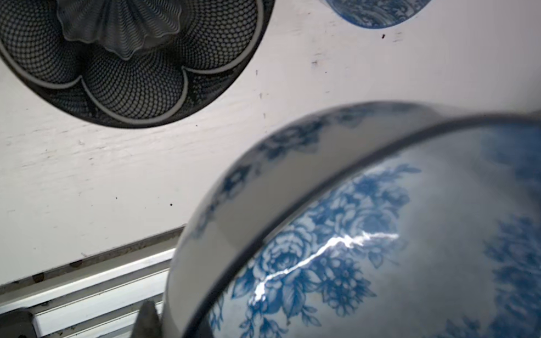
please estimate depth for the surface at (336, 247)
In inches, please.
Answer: 6.3
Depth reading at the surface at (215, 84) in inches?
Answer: 6.0
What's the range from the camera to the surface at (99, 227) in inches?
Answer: 10.4
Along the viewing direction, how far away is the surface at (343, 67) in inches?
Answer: 12.6
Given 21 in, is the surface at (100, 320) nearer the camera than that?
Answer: yep
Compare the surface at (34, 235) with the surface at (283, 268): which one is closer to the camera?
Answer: surface at (283, 268)
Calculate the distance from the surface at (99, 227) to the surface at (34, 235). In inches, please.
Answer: 1.8
